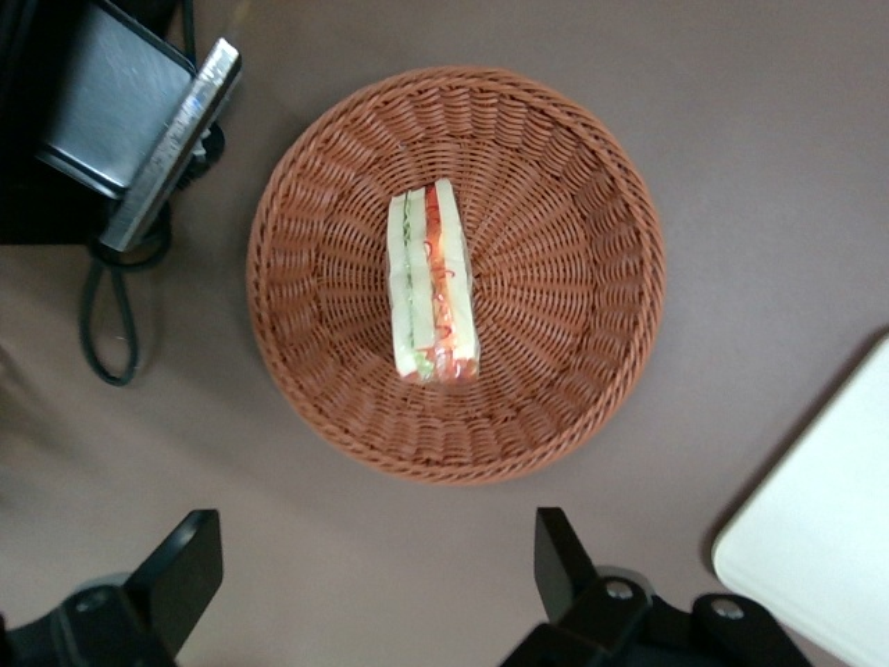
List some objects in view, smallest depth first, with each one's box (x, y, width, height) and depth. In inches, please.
1. wrapped sandwich: [388, 179, 91, 205]; 12.5 in
2. brown wicker basket: [247, 67, 417, 417]; 16.0 in
3. white rectangular board: [714, 336, 175, 331]; 18.0 in

